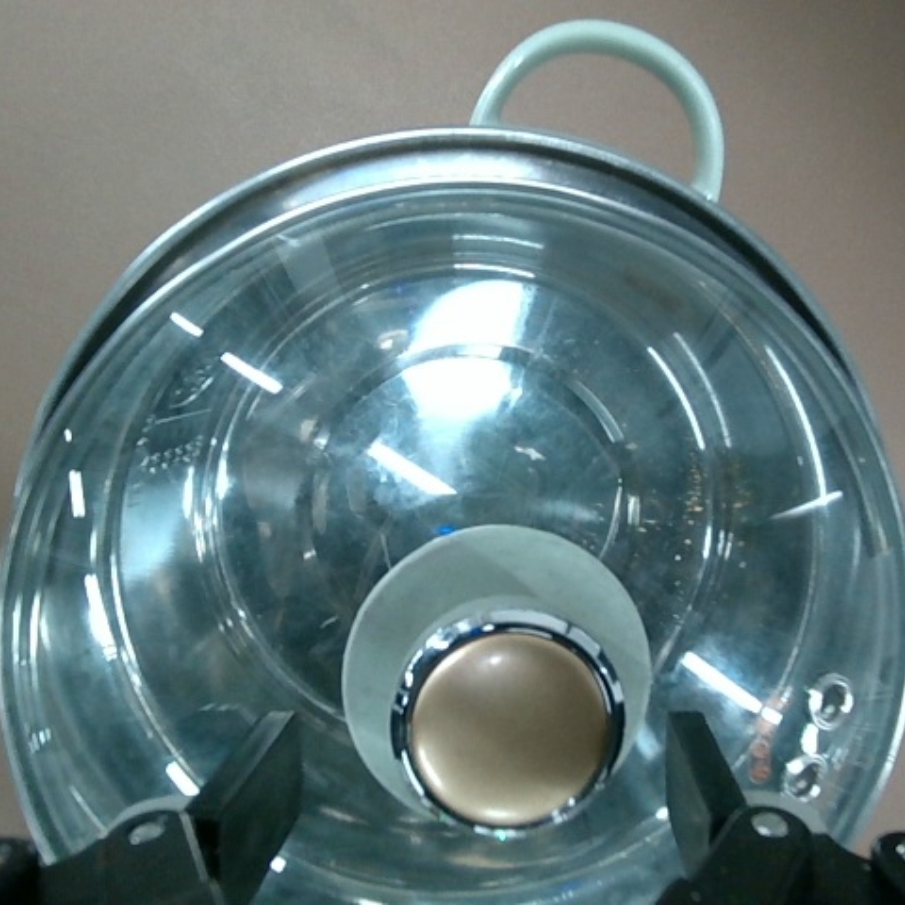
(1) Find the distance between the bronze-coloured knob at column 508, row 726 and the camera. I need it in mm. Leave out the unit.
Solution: 134
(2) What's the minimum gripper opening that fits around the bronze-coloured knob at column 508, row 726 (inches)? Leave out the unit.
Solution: 1.5
